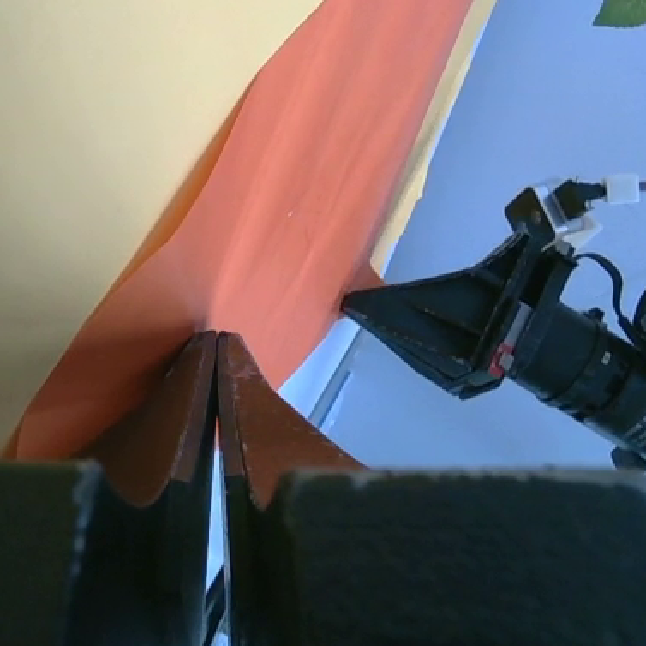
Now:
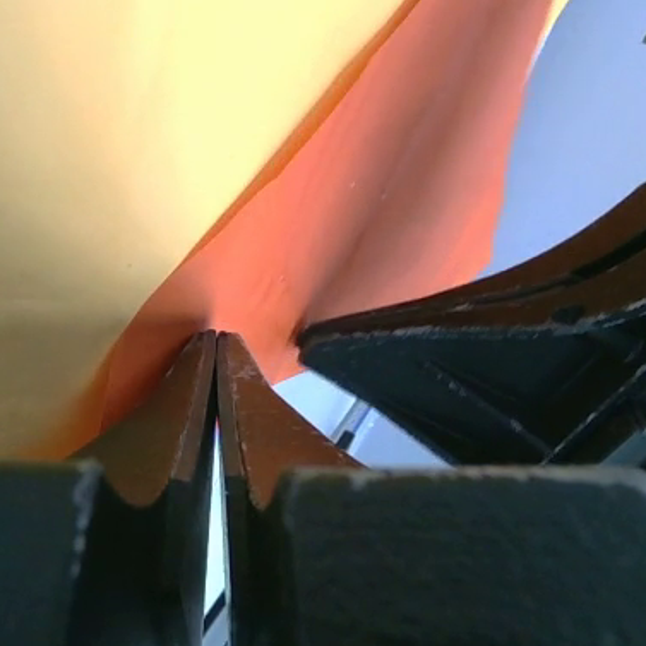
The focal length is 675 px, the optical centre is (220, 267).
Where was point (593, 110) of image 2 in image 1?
[537, 96]
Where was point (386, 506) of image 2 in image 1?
on the gripper
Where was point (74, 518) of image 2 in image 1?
on the gripper
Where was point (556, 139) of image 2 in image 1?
[501, 127]
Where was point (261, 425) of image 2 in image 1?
on the gripper
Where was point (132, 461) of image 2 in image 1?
on the gripper
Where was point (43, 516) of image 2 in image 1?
on the gripper
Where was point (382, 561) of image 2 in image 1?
on the gripper
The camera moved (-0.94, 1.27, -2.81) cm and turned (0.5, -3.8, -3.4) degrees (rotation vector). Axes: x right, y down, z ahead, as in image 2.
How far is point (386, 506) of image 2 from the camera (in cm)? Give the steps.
Match in image 1: it moves with the camera, so can't triangulate
Estimated depth ≈ 3.2 cm
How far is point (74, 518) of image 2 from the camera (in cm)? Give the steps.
Match in image 1: it moves with the camera, so can't triangulate
Estimated depth ≈ 3.2 cm
